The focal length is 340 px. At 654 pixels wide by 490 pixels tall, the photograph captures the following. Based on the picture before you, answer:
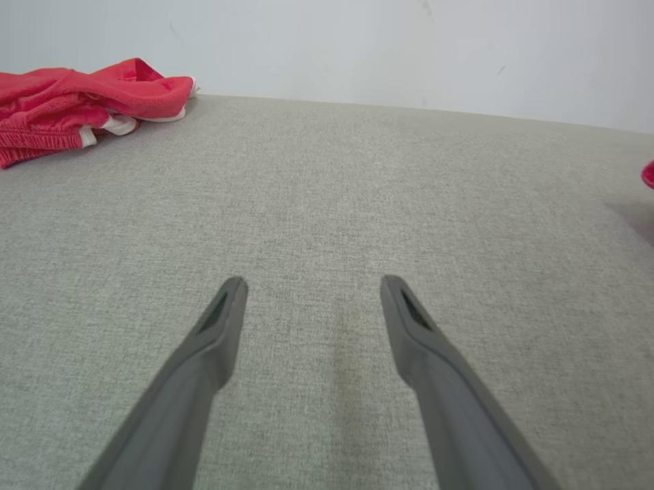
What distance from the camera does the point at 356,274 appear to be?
0.179 m

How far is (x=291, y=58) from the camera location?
1.969 feet

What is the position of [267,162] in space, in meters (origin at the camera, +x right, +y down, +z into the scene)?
(-0.046, -0.063, 0.254)

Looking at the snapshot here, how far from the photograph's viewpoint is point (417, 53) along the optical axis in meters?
0.594

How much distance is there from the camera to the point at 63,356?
0.462 feet

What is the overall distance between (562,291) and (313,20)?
1.884ft

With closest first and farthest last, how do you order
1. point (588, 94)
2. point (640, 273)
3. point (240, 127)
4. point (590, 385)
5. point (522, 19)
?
point (590, 385) < point (640, 273) < point (240, 127) < point (522, 19) < point (588, 94)

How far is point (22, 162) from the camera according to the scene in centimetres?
25.1

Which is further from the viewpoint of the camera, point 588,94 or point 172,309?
point 588,94

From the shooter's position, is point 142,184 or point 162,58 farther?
point 162,58

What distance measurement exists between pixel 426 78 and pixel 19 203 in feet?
2.087

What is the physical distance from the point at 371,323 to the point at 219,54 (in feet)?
2.050

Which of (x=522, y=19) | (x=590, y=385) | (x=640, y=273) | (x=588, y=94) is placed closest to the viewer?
(x=590, y=385)

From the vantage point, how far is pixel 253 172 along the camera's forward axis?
242 millimetres

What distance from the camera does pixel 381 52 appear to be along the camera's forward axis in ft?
1.945

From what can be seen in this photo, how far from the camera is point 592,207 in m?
0.236

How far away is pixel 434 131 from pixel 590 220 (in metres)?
0.149

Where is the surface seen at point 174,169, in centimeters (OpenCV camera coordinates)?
(-11.4, -5.7, 24.2)

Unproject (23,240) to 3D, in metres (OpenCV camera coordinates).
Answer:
(-0.182, -0.002, 0.185)

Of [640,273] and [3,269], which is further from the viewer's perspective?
[640,273]

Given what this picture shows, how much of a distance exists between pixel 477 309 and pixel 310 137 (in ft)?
0.638

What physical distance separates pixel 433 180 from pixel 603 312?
12.4 cm

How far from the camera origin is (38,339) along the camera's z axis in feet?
0.475
